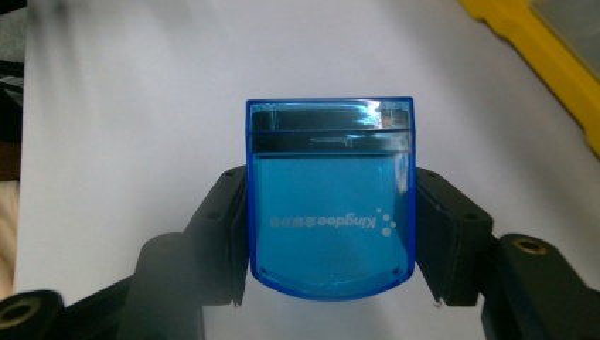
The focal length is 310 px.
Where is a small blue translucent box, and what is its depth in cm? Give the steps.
Pixel: (330, 146)
Opposite edges: (330, 100), (333, 299)
Size in pixels = sqrt((333 - 330)^2 + (299 - 100)^2) = 199 px
True size: about 5.0 cm
Distance from the camera = focal length * true size / size in pixels = 310 * 5.0 / 199 = 7.8 cm
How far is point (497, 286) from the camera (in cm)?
6.4
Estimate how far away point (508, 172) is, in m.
0.184
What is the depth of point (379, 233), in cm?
7.6
